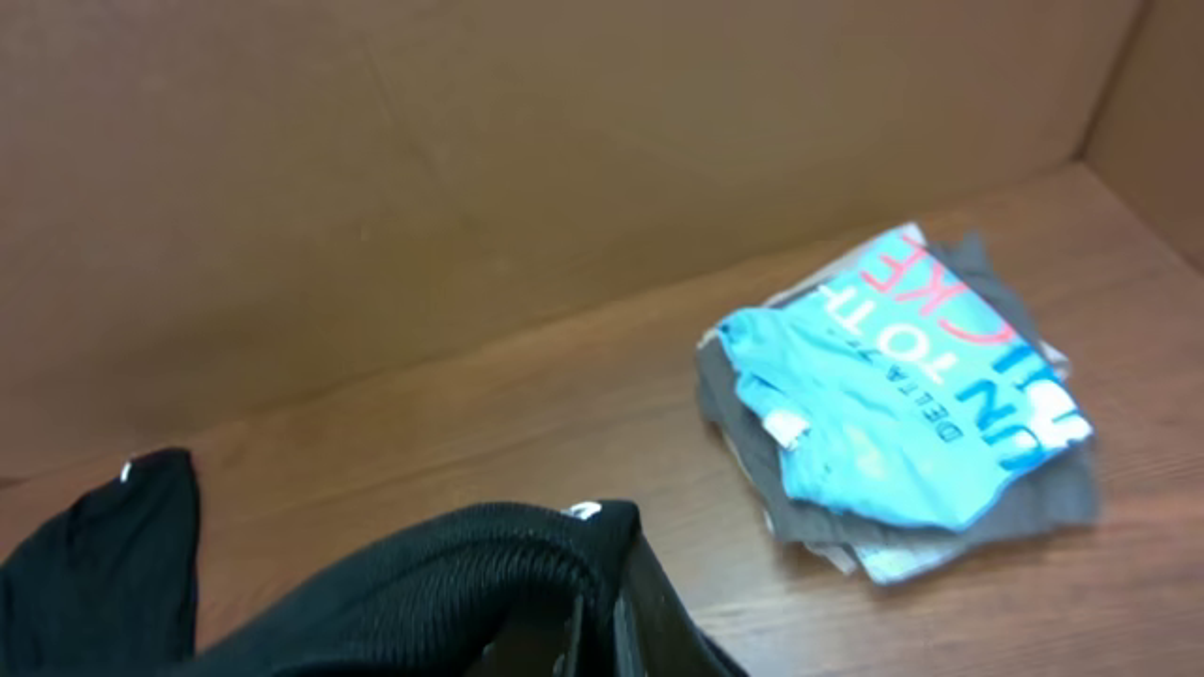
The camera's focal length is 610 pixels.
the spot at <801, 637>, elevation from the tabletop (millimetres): 0
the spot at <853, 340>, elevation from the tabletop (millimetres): 118
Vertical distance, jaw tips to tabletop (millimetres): 503
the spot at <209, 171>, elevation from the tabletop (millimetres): 354
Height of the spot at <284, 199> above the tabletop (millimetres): 302
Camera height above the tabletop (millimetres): 596
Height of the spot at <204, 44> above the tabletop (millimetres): 445
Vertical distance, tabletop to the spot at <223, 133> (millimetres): 381
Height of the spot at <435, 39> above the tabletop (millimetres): 386
